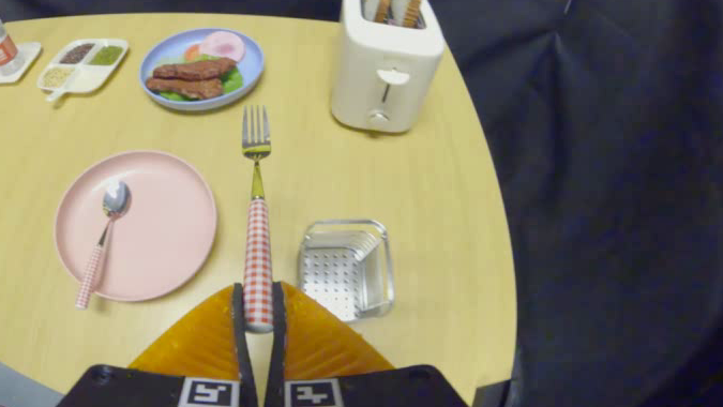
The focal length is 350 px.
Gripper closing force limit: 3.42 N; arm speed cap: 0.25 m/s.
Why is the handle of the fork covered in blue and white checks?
The checks are red and white, not blue.
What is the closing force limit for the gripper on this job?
3.42 N
Work out how far the spoon at pixel (103,240) is from the camera's viewpoint.
~29.6 cm
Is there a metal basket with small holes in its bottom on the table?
Yes, there is.
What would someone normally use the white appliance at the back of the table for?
Toasting bread
Depth of the pink plate at pixel (162,195) from the viewer?
~35.4 cm
